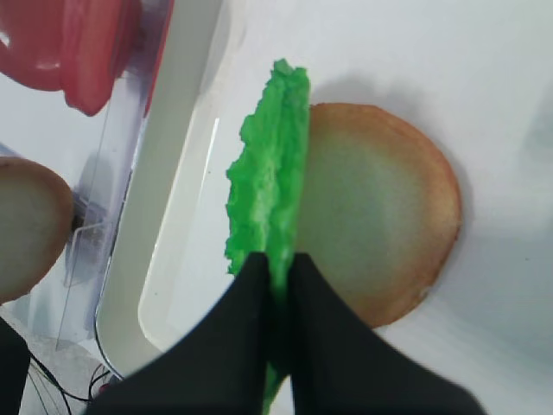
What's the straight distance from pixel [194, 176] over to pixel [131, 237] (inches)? About 2.0 in, straight-line.
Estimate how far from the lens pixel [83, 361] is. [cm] Maybe 158.2 cm.
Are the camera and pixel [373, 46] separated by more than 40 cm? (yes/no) no
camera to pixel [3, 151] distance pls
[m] Somewhere near 0.317 m.
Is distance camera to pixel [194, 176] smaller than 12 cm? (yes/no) no
